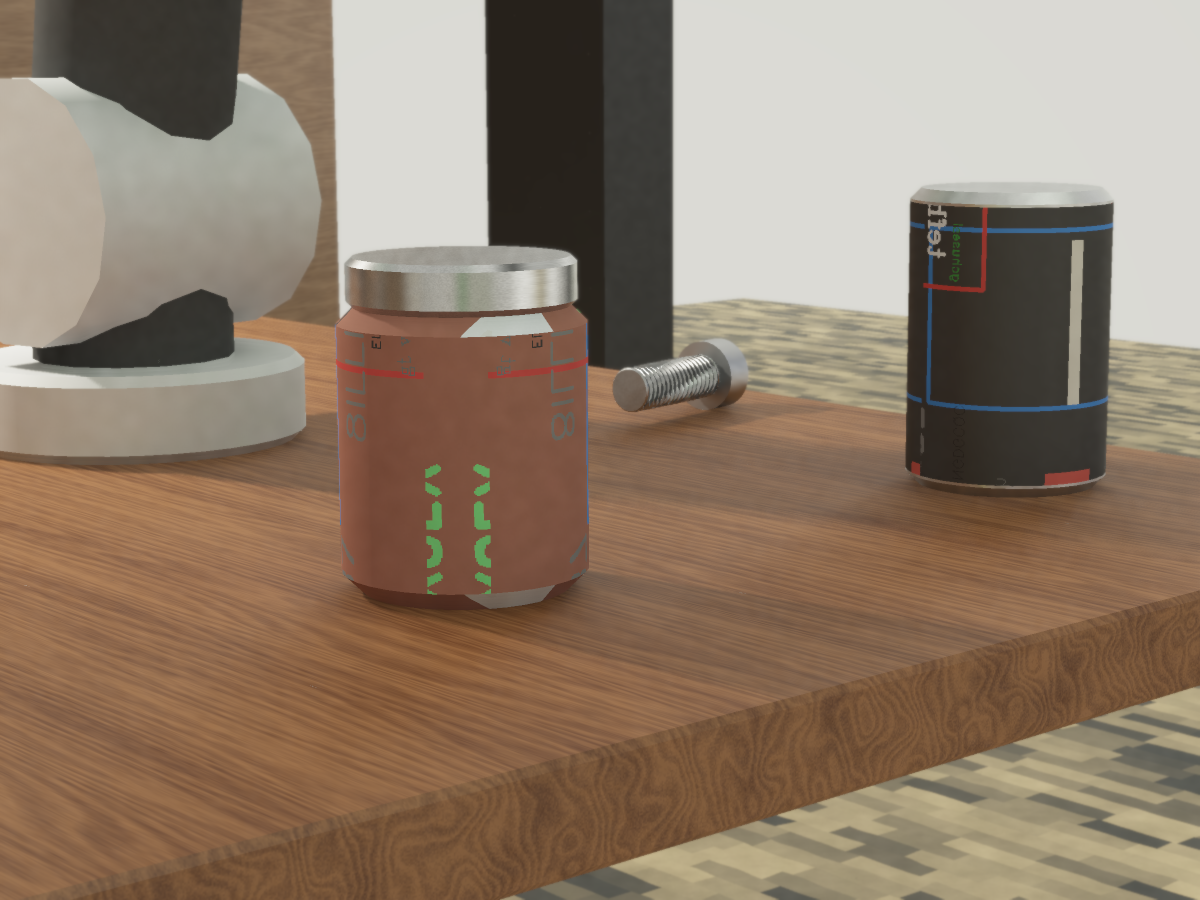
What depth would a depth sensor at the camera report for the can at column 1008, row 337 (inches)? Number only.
33.2
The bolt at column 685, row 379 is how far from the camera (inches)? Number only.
40.8
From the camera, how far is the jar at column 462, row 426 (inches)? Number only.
26.7
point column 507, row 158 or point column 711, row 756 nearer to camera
point column 711, row 756
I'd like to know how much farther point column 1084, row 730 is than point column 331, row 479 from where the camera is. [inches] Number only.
72.5
